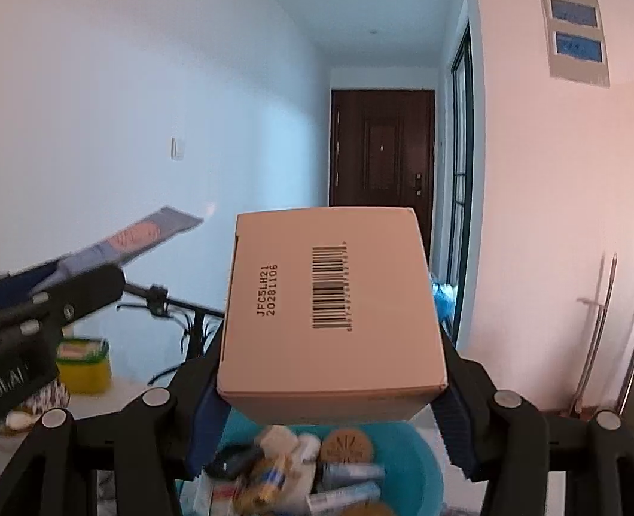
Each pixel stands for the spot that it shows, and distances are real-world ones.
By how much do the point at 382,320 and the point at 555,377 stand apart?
1850 mm

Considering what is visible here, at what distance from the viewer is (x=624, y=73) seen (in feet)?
3.482

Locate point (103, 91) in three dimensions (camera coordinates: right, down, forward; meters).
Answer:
(-0.693, -0.518, 0.947)

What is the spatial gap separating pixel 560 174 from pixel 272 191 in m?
1.835

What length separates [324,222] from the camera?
0.108 meters

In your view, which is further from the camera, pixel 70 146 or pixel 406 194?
pixel 406 194

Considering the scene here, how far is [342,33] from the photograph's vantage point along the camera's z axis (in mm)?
2821

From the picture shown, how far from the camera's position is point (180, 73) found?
1339mm

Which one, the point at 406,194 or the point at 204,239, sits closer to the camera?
the point at 204,239

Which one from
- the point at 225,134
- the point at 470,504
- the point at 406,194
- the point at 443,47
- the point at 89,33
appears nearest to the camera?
the point at 470,504

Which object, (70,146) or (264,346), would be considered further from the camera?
(70,146)

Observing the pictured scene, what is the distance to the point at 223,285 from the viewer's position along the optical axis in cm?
195.1

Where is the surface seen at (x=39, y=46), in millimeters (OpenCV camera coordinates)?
(-759, -547, 652)

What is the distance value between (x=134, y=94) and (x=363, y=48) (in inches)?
110.85

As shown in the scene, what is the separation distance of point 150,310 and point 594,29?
6.639 feet

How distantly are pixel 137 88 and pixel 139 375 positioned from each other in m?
1.068

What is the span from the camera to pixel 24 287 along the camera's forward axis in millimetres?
134

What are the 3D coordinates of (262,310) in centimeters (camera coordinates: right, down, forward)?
(-1.4, 1.4, 9.3)

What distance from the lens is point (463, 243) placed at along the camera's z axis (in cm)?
245.0

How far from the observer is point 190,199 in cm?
156.3

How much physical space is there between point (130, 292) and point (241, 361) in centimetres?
91.2

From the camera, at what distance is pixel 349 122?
398.7cm

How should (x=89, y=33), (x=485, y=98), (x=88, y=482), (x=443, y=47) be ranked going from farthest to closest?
(x=443, y=47), (x=485, y=98), (x=89, y=33), (x=88, y=482)
